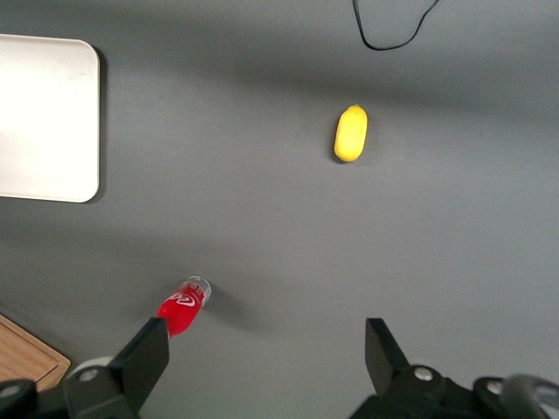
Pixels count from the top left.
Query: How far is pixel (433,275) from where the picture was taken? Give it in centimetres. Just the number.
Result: 59.9
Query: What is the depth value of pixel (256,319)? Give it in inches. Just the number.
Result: 24.0
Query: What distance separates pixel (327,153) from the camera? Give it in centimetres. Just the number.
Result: 56.4
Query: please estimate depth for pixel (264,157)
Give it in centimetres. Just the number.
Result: 56.6
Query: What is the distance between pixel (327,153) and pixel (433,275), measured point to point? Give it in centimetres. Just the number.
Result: 27.9
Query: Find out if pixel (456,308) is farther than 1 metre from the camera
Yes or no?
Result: No.
